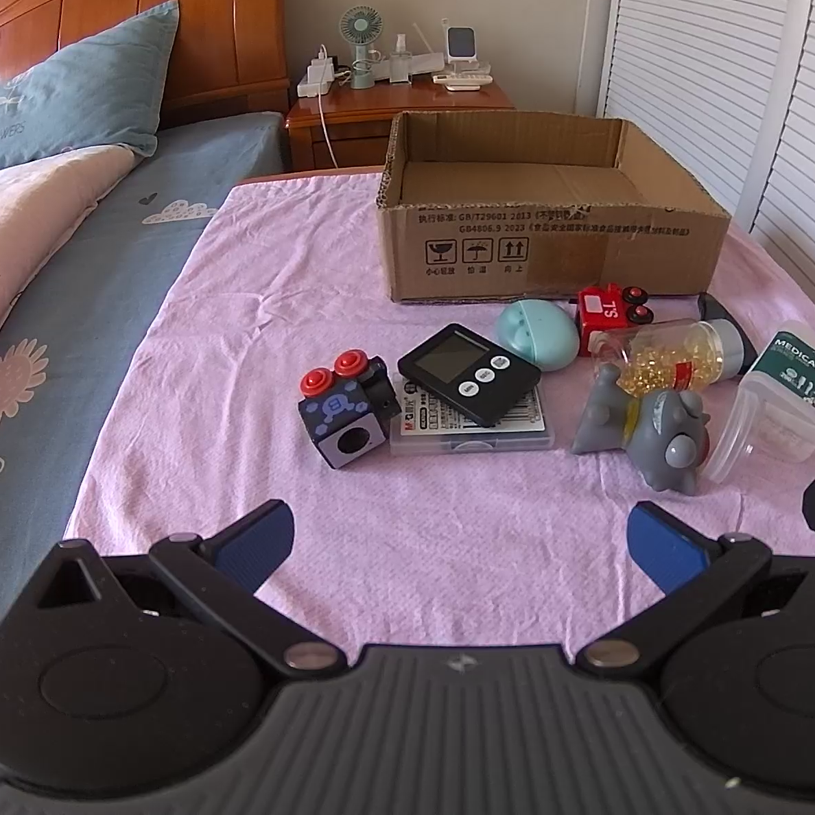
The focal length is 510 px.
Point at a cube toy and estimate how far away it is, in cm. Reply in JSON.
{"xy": [350, 404], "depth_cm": 25.0}
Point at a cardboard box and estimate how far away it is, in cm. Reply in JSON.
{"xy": [602, 228], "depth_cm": 32.2}
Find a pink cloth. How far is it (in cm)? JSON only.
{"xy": [423, 550], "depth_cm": 23.0}
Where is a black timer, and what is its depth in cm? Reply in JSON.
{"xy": [473, 373], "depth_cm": 28.3}
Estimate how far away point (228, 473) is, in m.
0.26
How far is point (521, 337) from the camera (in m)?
0.31
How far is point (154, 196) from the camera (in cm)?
69.7
